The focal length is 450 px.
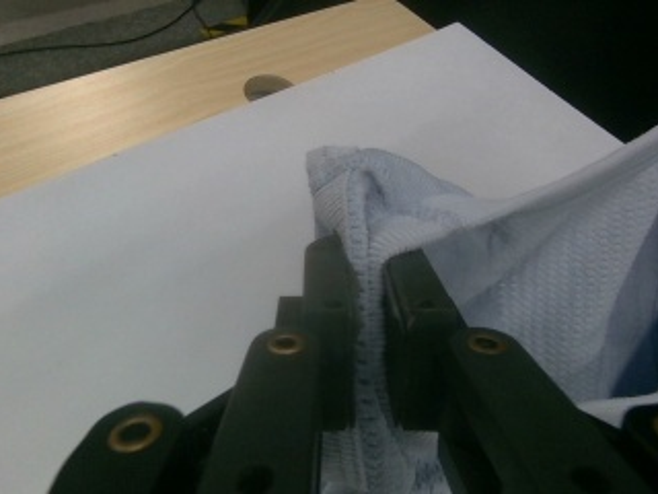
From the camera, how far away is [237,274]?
0.835ft

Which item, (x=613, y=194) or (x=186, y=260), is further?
(x=186, y=260)

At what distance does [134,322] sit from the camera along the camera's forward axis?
225 mm

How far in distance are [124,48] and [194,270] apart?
4.462 ft

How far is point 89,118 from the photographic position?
0.316 m

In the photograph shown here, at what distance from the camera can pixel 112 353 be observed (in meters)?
0.213

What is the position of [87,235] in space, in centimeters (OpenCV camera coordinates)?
(-13.5, -0.6, 24.4)

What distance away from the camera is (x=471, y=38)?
48.2cm

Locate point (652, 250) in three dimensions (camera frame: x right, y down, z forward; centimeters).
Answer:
(11.9, 0.1, 16.6)

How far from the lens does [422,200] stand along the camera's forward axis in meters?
0.135

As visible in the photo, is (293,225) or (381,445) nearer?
(381,445)

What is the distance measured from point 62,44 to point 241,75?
1.216 meters

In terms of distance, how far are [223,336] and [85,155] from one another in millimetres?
169

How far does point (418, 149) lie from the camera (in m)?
0.358

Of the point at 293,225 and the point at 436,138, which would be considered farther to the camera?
the point at 436,138

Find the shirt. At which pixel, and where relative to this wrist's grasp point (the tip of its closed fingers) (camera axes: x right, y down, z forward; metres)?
(541, 256), offset (0.065, -0.003, 0.041)

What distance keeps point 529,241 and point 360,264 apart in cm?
7.7

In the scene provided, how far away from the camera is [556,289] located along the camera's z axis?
15.5cm
